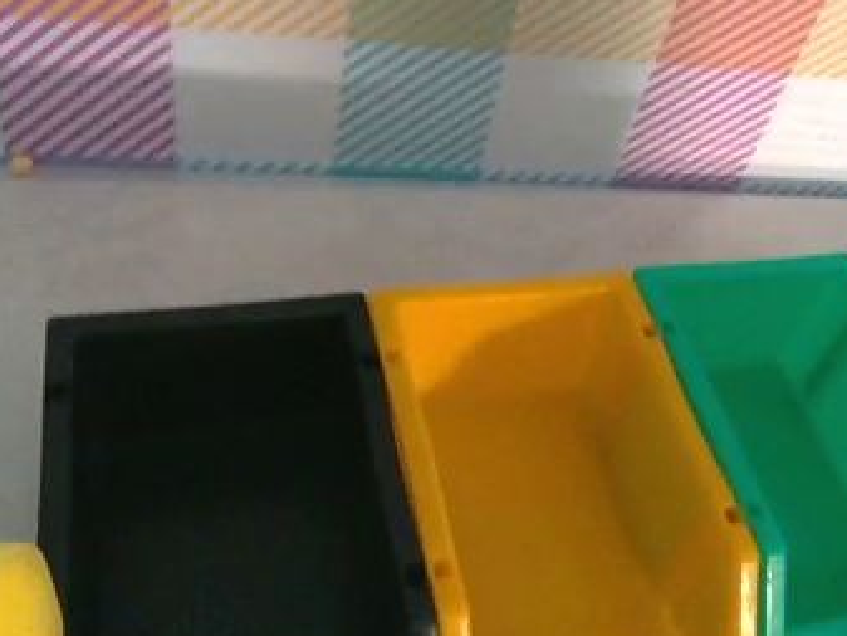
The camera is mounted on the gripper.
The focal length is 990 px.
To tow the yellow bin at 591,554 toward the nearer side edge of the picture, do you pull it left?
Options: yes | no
no
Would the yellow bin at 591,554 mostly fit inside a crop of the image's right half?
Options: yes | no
yes
